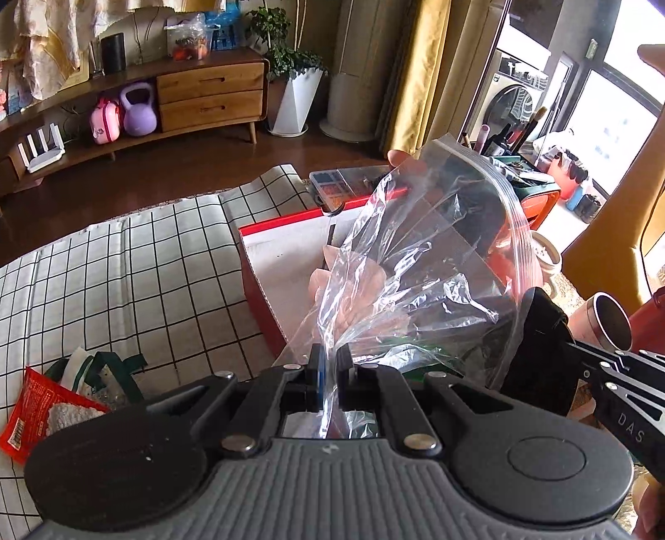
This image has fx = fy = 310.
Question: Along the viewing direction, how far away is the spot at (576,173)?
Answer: 173.8 cm

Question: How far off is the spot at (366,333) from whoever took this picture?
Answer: 14.9 cm

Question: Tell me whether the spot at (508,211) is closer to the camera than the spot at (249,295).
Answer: yes

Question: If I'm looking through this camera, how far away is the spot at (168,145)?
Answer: 142.4 cm

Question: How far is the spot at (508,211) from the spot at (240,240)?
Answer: 21.5 cm

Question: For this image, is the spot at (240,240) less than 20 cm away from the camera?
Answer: no

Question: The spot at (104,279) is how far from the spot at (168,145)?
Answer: 141.8 cm

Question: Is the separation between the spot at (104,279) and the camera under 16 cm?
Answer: no

